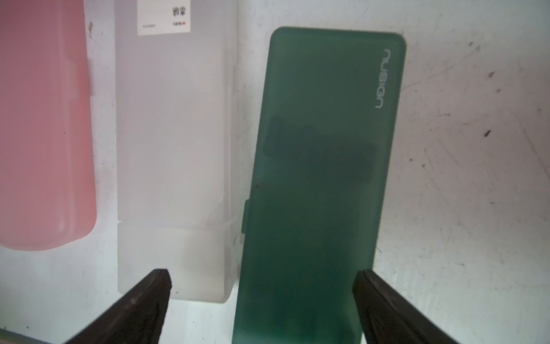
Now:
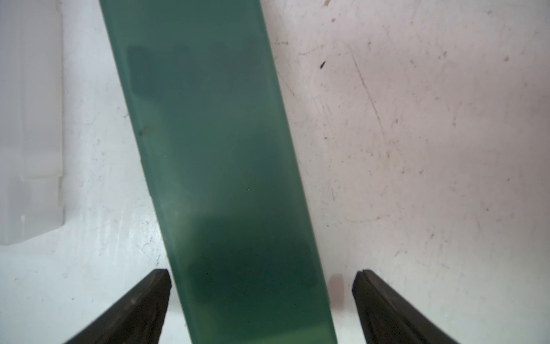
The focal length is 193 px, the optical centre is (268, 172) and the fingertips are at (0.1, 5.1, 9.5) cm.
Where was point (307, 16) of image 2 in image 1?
[470, 88]
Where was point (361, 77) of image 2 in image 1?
[531, 143]
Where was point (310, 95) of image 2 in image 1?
[475, 162]
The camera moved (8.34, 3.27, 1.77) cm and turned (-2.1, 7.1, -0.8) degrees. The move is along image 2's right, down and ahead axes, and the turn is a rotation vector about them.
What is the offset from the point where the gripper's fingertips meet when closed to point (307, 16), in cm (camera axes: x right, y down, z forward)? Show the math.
Match in image 1: (470, 88)
Lens distortion: small
Corrected for the turn = (470, 88) rotated by (2.1, -7.1, 0.8) degrees = (429, 92)
Parallax in x = 429 - 307 = 122 px
Pixels from centre = 429 - 268 = 161 px
Depth = (focal length × move right - pixels from centre × move ahead) / parallax = (193 × 8.34 - 161 × 1.77) / 122 = (1609.62 - 284.97) / 122 = 1324.65 / 122 = 10.9 cm
Right of the camera ≈ 2.2 cm
Down from the camera ≈ -8.2 cm
From the fingertips = (right, down, depth) - fingertips = (2.2, -8.2, 10.9) - (0.1, 5.1, 9.5) = (2.1, -13.3, 1.4) cm
Between the fingers? no
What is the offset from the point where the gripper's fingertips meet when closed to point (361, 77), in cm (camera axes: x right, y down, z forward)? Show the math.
Match in image 1: (531, 143)
Lens distortion: small
Corrected for the turn = (531, 143) rotated by (2.1, -7.1, 0.8) degrees = (474, 143)
Parallax in x = 474 - 361 = 113 px
Pixels from centre = 474 - 268 = 206 px
Depth = (focal length × move right - pixels from centre × move ahead) / parallax = (193 × 8.34 - 206 × 1.77) / 113 = (1609.62 - 364.62) / 113 = 1245 / 113 = 11.0 cm
Right of the camera ≈ 5.3 cm
Down from the camera ≈ -5.0 cm
From the fingertips = (right, down, depth) - fingertips = (5.3, -5.0, 11.0) - (0.1, 5.1, 9.5) = (5.2, -10.1, 1.5) cm
Between the fingers? no
